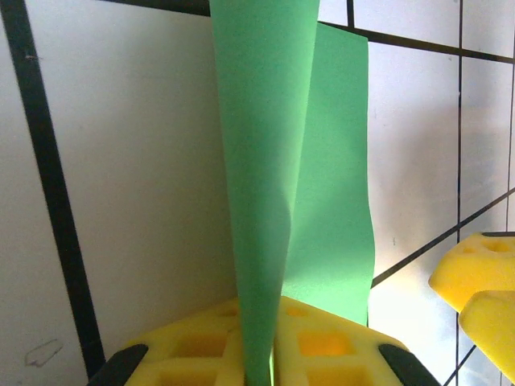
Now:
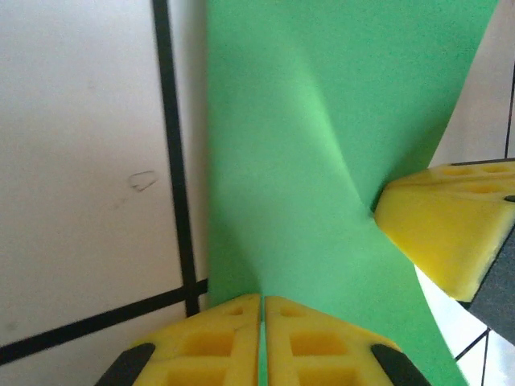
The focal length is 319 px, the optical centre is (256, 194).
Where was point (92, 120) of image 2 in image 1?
out of view
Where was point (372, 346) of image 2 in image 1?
on the gripper
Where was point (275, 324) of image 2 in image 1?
on the gripper
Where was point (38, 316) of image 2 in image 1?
out of view
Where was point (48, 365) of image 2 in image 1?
out of view
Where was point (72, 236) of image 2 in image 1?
out of view
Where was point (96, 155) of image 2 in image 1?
out of view
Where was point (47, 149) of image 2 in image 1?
out of view
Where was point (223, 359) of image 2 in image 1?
on the gripper
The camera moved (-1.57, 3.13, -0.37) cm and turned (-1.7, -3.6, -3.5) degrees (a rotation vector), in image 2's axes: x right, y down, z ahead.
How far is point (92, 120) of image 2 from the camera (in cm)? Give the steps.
Same point in image 1: out of view, so can't triangulate
Estimated depth ≈ 6.5 cm
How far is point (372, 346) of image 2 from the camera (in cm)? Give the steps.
Same point in image 1: it moves with the camera, so can't triangulate
Estimated depth ≈ 6.3 cm
